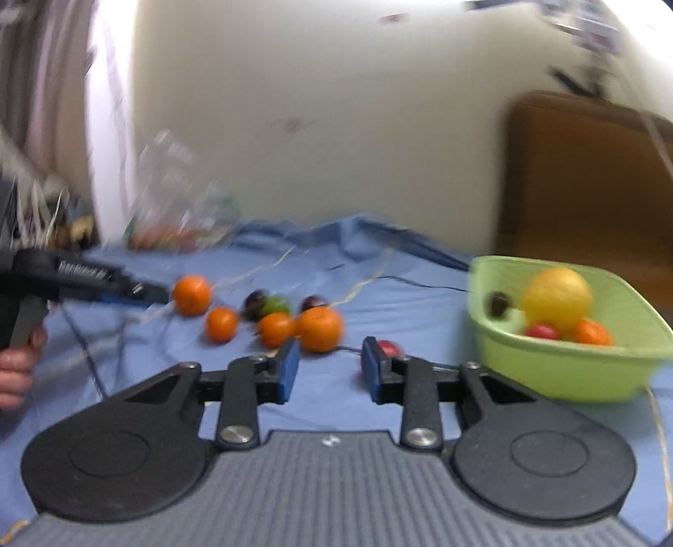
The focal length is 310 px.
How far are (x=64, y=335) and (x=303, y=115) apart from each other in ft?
1.637

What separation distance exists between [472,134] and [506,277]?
22.9 centimetres

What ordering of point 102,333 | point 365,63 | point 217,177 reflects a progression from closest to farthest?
point 102,333 → point 365,63 → point 217,177

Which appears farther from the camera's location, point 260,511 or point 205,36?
point 205,36

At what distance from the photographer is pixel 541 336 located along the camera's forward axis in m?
0.197

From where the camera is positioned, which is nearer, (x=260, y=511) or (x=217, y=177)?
(x=260, y=511)

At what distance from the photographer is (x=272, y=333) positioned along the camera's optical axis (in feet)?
0.807

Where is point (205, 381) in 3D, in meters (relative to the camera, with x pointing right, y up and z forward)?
(-0.039, -0.034, 0.088)

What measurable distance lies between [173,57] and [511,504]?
2.940 ft

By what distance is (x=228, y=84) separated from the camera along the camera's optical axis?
54.2 cm

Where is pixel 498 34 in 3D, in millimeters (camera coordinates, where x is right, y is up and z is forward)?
(247, 349, 308)

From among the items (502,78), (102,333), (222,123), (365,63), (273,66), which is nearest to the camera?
(102,333)

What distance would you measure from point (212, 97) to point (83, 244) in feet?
1.757

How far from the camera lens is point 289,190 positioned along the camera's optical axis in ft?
1.859

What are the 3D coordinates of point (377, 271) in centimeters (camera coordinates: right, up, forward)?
(6.2, 0.1, 41.0)

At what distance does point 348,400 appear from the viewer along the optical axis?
0.641 feet

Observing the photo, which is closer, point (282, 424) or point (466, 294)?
point (282, 424)

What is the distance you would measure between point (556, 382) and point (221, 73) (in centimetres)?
72.9

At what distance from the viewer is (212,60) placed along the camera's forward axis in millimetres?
535

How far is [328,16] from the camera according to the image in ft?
1.338

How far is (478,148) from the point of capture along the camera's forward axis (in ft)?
1.290

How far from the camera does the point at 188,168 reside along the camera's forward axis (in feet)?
1.655

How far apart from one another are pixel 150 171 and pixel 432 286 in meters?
0.524
